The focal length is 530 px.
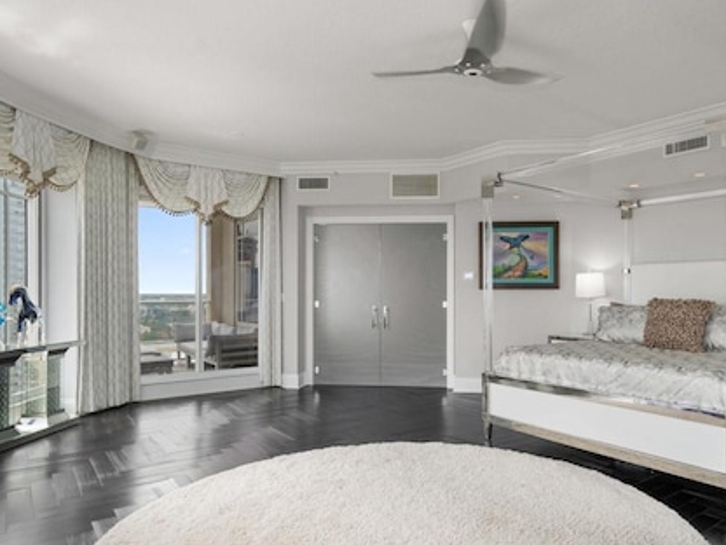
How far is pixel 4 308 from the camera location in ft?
15.7

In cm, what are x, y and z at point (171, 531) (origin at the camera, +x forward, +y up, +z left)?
(268, -127, 91)

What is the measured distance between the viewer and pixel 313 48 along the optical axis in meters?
3.71

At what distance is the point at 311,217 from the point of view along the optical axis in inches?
282

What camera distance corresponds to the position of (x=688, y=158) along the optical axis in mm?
4378

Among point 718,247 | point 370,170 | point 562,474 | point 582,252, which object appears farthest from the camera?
point 370,170

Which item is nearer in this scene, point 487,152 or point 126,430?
point 126,430

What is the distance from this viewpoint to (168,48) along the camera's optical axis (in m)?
3.82

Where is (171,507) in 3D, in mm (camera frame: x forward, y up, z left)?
(2994, -1285, 1019)

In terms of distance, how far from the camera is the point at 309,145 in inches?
242

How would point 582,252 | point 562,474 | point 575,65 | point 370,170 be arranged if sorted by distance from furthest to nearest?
point 370,170, point 582,252, point 575,65, point 562,474

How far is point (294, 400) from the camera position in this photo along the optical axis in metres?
6.00

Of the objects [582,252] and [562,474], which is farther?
[582,252]

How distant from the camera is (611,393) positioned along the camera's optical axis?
10.5 feet

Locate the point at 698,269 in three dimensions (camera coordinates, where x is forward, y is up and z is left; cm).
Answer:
(460, 3, -318)

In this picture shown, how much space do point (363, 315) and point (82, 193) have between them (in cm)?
329

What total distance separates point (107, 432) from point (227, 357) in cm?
215

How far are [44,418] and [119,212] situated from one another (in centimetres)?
217

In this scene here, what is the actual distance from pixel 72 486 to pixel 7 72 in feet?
10.00

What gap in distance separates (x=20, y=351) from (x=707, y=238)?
6.10 metres

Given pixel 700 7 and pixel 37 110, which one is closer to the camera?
pixel 700 7

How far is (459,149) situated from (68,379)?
4696mm

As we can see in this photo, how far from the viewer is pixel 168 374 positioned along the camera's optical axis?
647 centimetres
